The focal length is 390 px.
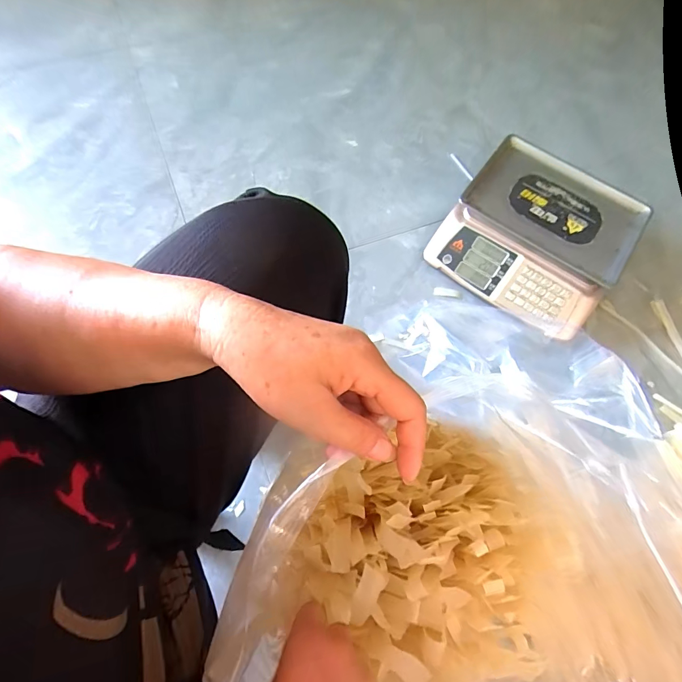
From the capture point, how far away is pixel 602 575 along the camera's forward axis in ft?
2.091

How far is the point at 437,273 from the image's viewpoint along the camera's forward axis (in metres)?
0.847

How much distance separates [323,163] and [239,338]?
2.799 ft

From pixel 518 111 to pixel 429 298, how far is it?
660 mm

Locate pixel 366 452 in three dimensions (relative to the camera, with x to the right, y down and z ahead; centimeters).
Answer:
(1.4, 6.4, 22.4)

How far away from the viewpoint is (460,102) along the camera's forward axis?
1.037m

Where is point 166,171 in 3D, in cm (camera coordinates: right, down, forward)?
(-40.3, -39.3, 90.4)

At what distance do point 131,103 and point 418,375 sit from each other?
97.9cm

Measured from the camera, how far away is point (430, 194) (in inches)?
36.56

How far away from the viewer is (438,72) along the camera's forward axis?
103.0 centimetres

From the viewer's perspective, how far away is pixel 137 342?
8.68 inches

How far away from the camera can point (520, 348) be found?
0.737 meters

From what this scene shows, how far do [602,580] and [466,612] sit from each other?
42.7 cm

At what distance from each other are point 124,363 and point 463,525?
0.309 m

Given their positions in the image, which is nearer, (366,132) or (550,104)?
(366,132)

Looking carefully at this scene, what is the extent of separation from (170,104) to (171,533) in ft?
3.698

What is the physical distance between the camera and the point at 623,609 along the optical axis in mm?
609

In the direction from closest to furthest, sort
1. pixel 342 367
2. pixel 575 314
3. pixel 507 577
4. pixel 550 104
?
pixel 342 367
pixel 507 577
pixel 575 314
pixel 550 104

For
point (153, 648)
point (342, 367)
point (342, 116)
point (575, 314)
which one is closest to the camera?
point (342, 367)

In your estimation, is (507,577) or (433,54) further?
(433,54)

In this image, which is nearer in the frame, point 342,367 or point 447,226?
point 342,367

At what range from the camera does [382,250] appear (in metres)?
0.866

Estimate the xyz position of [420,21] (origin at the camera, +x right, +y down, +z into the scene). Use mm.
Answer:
(212, -850, 1041)
